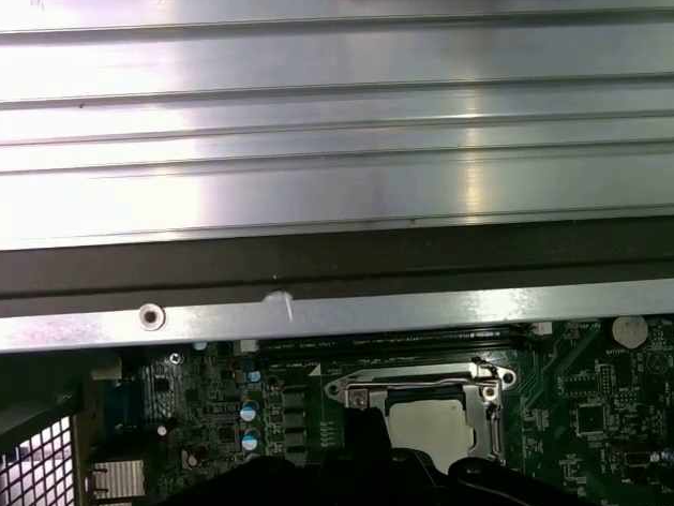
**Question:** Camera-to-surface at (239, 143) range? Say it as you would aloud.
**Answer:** ten inches

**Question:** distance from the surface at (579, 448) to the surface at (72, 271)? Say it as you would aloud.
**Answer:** ten inches

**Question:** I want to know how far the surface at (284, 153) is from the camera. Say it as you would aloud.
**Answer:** ten inches

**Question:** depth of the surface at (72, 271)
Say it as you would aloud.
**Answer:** three inches

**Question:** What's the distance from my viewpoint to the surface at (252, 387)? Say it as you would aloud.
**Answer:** nine inches

